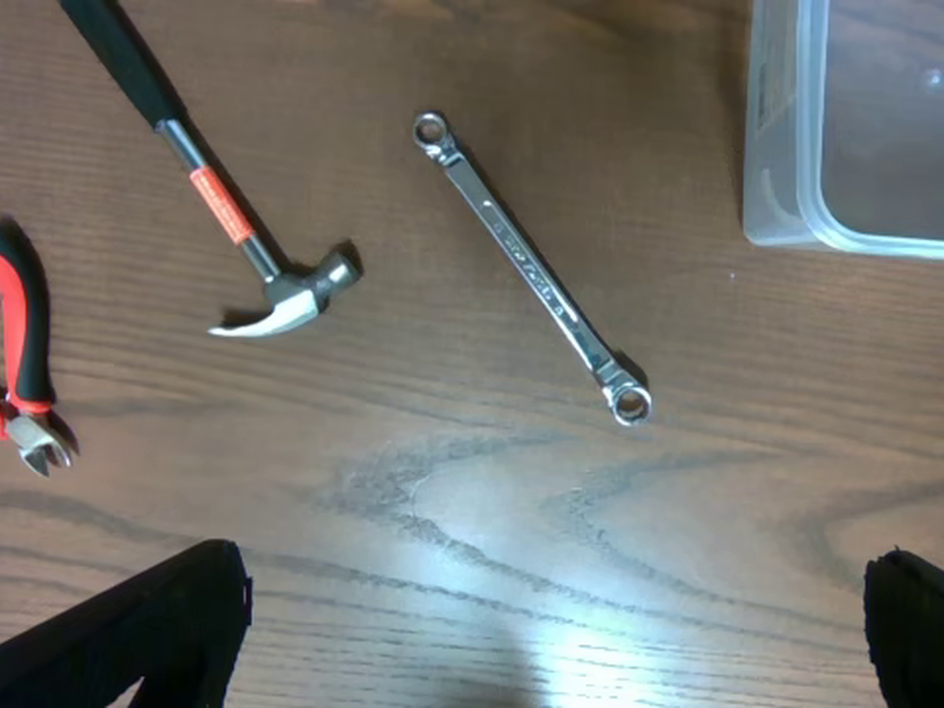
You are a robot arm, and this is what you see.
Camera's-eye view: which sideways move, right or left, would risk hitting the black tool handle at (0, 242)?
left
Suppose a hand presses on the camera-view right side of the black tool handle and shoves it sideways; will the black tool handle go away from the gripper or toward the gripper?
away from the gripper
